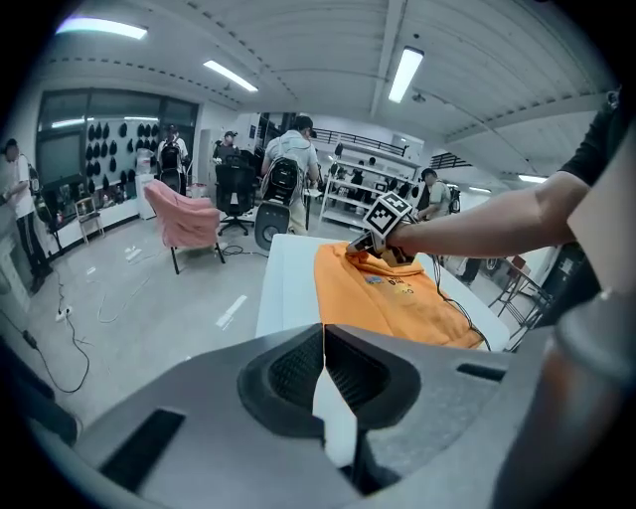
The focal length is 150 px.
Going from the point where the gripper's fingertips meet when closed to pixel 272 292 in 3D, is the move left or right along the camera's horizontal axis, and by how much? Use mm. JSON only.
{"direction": "left", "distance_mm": 110}

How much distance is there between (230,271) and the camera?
141.6cm

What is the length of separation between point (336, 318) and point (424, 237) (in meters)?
0.235

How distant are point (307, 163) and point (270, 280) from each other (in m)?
1.235

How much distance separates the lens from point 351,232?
3248mm

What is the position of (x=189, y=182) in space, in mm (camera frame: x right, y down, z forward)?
(-3290, -1745, 2845)

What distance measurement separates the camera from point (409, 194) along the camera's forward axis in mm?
2887

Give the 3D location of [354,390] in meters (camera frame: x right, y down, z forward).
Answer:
(0.020, 0.084, 0.071)

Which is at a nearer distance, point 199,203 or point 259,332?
point 259,332

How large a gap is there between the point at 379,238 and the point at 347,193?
4575 millimetres

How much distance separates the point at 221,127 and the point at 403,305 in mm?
4667

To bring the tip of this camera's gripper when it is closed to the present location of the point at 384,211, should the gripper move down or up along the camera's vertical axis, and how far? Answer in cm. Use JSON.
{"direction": "up", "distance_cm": 14.0}

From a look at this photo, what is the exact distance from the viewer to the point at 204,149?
2612mm

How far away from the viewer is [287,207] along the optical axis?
4.172 ft

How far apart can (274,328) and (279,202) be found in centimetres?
121.1

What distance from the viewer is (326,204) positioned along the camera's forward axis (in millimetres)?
3853

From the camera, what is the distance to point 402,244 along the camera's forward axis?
302 millimetres

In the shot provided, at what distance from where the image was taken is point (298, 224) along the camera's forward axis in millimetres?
1617

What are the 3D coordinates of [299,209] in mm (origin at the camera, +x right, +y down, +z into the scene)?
(-210, -428, 1460)

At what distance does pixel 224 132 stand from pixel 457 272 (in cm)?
639.2

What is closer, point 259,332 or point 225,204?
point 259,332

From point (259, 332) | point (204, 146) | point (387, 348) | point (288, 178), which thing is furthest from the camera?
point (204, 146)

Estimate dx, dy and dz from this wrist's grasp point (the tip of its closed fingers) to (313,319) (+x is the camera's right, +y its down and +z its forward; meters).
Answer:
(-0.021, 0.075, 0.158)

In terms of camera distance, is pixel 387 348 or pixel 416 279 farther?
pixel 416 279

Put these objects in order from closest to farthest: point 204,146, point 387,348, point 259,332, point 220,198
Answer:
point 387,348 → point 259,332 → point 220,198 → point 204,146

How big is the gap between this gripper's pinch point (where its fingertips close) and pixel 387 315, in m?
0.232

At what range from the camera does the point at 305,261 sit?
0.441 metres
